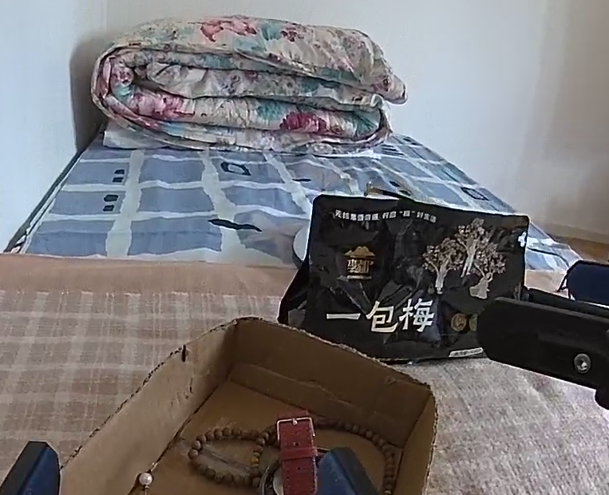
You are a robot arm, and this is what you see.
Input: Find the distance between point (540, 176) and the camera. Measure in m. Answer in a sentence.
Output: Seen from the camera, point (540, 176) lies at a depth of 1.98 metres.
Input: Range to point (440, 169), in m? Answer in a sentence.
Output: Point (440, 169) sits 1.34 metres from the camera.
Input: Camera-wise, point (349, 275) or point (448, 5), which is closer? Answer in a sentence.
Output: Point (349, 275) and point (448, 5) differ in depth, and the closer of them is point (349, 275).
Input: So how far away from us is point (471, 270) in this picture, in m? Answer in a sentence.
Output: As far as I can tell, point (471, 270) is 0.45 metres from the camera.
Input: What's the z-distance of point (445, 32) from the camera, in m? Answer in a sentence.
Output: Looking through the camera, point (445, 32) is about 1.63 metres away.
Input: What's the distance from my viewpoint to point (161, 349), in m? Answer in a sentence.
Output: Looking through the camera, point (161, 349) is about 0.41 metres away.
